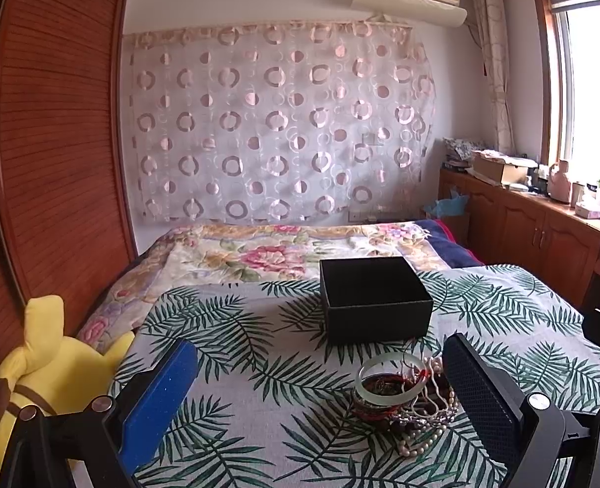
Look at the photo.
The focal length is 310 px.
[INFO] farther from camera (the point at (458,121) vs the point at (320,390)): The point at (458,121).
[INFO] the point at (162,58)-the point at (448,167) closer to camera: The point at (162,58).
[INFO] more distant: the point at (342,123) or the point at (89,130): The point at (342,123).
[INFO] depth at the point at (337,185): 7.3 feet.
